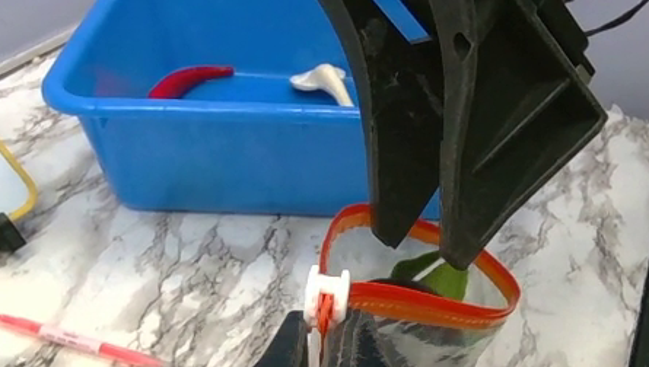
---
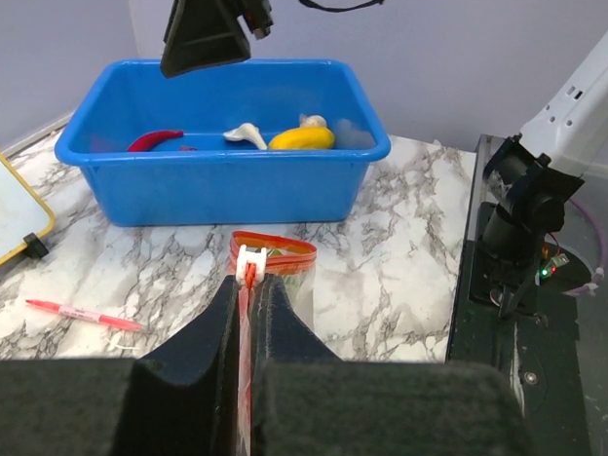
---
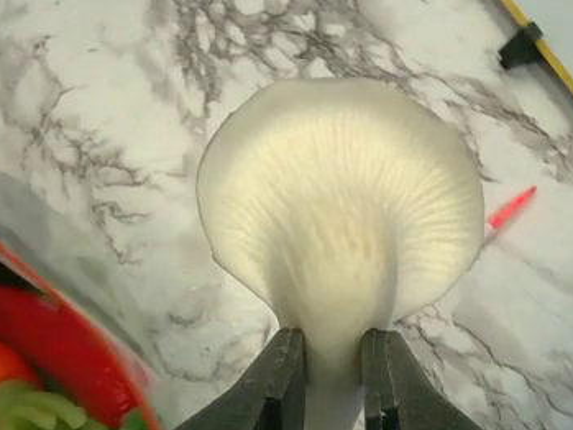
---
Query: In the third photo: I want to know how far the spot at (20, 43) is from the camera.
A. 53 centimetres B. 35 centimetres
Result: A
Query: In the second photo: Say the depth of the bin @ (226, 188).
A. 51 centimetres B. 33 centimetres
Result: A
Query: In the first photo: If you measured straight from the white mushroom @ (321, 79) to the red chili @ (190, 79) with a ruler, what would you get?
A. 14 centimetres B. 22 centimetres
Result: A
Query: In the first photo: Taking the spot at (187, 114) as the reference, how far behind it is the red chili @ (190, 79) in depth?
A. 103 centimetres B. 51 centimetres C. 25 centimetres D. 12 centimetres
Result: C
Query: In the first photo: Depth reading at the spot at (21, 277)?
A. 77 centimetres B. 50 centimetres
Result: B
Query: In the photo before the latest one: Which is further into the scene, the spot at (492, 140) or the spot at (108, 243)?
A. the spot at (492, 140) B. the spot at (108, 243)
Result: A
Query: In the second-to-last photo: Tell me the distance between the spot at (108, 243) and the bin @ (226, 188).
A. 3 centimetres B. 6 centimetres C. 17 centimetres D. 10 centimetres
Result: C
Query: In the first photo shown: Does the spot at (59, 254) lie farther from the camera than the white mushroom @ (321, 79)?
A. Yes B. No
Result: B
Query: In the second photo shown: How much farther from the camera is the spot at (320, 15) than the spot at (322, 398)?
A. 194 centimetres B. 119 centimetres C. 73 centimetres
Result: C
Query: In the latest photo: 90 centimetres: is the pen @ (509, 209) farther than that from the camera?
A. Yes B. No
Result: B
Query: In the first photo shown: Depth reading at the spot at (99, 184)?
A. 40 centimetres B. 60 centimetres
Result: B
